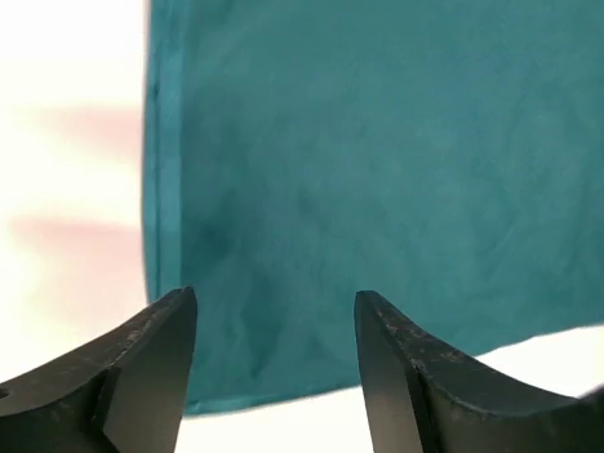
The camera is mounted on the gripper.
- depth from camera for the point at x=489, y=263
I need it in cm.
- 28.5 centimeters.
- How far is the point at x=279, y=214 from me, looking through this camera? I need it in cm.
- 22.9 centimeters.
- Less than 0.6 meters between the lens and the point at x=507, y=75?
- Yes.
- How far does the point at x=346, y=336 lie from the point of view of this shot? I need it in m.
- 0.259 meters.
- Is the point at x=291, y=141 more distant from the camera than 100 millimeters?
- Yes.
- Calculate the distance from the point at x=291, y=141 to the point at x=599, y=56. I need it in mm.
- 185 millimeters.
